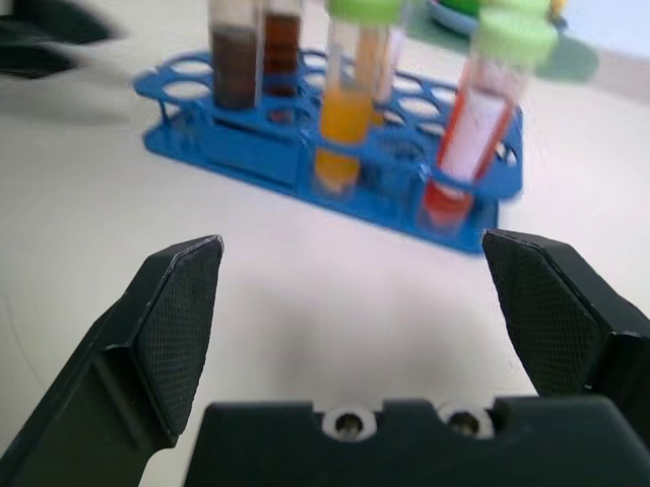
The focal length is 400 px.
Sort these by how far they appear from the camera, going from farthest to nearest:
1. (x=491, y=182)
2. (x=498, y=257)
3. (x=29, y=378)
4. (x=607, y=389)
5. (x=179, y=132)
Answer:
1. (x=179, y=132)
2. (x=491, y=182)
3. (x=29, y=378)
4. (x=498, y=257)
5. (x=607, y=389)

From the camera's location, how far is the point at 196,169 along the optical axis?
26.6 cm

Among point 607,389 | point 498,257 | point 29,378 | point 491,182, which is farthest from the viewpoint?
point 491,182

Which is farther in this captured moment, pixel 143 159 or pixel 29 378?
pixel 143 159

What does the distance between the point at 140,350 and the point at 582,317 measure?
70mm

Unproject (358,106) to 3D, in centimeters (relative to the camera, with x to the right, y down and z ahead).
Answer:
(1.8, -7.1, 21.0)

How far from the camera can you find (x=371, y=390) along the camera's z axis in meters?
0.172

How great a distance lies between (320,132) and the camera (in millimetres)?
230

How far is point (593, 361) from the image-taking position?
0.063m

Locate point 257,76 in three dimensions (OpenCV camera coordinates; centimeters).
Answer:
(-3.8, -9.7, 23.4)

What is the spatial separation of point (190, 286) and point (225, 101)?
18.3 centimetres

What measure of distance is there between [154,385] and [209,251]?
0.119ft

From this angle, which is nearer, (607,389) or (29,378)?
(607,389)

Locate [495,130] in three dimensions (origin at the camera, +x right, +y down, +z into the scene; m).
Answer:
(0.082, -0.053, 0.191)

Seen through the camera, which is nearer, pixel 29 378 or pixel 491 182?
pixel 29 378

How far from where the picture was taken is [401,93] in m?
0.278

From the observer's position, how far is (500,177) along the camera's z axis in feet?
0.730

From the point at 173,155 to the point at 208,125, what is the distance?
4.4 cm

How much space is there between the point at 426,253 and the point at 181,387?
0.620 ft

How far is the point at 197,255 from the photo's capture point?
0.086 meters

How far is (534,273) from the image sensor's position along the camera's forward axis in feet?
0.258

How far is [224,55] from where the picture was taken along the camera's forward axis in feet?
0.716
